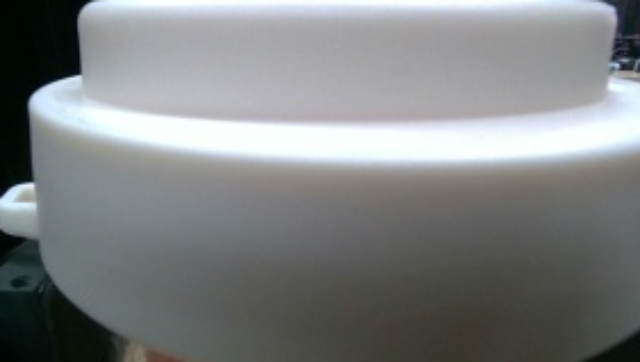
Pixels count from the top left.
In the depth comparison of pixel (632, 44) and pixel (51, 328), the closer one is pixel (51, 328).
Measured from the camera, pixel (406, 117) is 4.8 centimetres away.
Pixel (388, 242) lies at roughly 4.3 centimetres from the camera.
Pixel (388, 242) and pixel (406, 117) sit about 1.3 centimetres from each other.
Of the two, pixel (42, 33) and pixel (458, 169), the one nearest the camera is pixel (458, 169).
